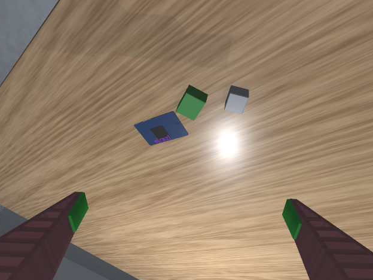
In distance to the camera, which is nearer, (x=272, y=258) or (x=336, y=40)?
(x=336, y=40)

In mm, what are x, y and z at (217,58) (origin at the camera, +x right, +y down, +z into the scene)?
(41, -105, 286)

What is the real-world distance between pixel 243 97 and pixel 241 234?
17.03 inches

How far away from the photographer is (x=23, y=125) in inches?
18.28

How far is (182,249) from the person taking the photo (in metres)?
0.746

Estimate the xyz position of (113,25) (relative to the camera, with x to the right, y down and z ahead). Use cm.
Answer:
(-9.5, -14.7, 28.5)

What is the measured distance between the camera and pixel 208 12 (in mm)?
253

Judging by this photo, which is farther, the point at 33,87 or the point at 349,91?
the point at 33,87

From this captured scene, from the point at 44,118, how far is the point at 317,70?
1.543ft

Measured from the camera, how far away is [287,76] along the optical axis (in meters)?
0.284

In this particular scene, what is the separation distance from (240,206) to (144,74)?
1.160ft

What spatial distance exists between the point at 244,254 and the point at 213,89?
56.3 cm

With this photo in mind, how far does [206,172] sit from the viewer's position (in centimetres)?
44.6

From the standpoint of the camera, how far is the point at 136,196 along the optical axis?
566 mm

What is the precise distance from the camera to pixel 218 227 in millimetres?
589

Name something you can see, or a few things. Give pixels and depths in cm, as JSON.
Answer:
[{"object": "card", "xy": [161, 128], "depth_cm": 38.9}, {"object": "block", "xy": [192, 102], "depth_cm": 31.3}]

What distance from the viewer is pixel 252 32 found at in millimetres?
257

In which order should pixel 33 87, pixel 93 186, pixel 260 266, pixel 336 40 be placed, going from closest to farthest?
pixel 336 40 < pixel 33 87 < pixel 93 186 < pixel 260 266
